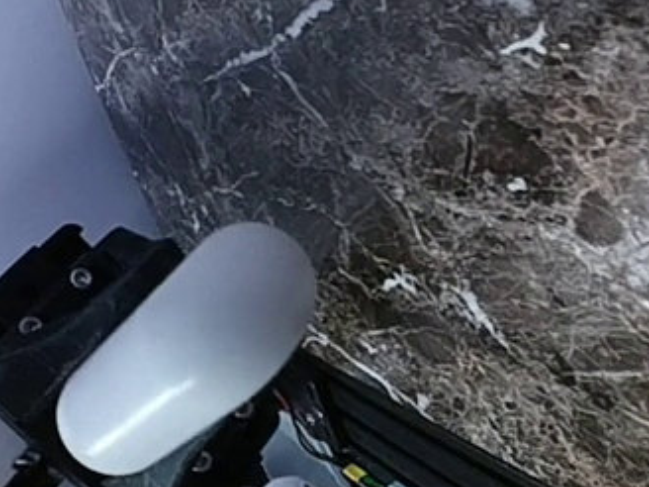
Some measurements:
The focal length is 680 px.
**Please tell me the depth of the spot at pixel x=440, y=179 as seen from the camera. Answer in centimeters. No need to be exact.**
23 centimeters.

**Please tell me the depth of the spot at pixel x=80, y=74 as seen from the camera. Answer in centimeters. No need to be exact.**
60 centimeters.

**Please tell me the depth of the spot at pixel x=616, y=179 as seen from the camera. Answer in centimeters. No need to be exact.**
16 centimeters.

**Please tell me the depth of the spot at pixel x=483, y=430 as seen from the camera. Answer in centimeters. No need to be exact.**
28 centimeters.

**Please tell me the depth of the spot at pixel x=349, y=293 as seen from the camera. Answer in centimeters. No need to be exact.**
33 centimeters.

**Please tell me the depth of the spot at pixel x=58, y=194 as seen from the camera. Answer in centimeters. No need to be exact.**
62 centimeters.

